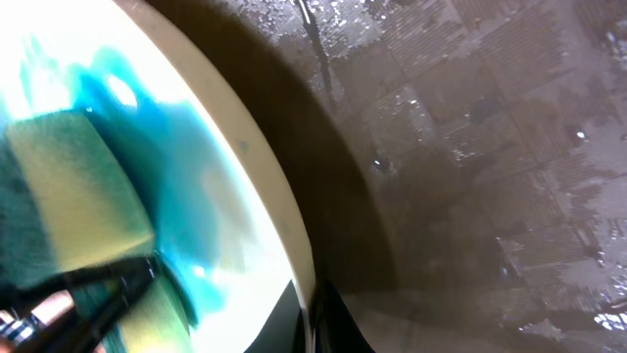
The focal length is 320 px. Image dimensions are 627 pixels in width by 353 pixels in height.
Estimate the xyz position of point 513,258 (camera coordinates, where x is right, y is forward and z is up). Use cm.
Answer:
(4.3, 6.7, -1.8)

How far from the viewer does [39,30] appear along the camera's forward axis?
0.100 m

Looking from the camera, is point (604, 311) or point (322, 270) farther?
point (322, 270)

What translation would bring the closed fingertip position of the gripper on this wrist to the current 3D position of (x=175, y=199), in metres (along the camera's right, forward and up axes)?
(-0.045, 0.012, 0.027)

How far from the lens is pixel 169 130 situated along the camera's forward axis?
0.311 feet

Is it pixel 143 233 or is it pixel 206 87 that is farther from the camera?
pixel 143 233

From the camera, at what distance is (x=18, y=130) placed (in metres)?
0.102

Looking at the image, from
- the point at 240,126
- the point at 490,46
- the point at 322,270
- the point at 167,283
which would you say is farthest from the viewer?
the point at 167,283

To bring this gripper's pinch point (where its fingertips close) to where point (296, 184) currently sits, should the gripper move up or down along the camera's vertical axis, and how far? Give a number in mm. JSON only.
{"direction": "up", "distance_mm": 32}

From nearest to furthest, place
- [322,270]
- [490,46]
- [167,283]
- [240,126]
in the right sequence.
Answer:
[490,46] < [240,126] < [322,270] < [167,283]

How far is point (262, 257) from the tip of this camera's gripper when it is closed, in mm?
18

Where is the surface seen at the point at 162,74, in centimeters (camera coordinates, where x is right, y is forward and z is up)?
(-4.0, 8.6, 2.8)

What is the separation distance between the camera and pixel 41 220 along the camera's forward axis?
0.329ft

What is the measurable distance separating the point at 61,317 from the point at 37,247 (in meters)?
0.035

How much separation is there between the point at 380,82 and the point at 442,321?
0.064 meters

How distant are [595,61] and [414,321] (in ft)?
0.238

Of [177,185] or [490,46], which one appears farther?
[177,185]

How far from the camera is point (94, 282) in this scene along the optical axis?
0.122 metres

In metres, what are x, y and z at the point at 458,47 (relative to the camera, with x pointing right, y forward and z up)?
(0.026, 0.057, 0.023)

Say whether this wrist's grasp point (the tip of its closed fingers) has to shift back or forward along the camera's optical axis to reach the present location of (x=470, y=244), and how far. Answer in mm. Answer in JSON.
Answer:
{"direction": "back", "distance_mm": 24}

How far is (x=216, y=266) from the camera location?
4.39 inches

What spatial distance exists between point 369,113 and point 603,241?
0.050 meters

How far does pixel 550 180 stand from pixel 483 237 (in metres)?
0.018

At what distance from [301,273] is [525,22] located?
6.8 cm

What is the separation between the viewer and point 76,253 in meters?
0.104

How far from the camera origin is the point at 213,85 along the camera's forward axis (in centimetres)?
7.4

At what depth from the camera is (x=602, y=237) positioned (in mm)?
58
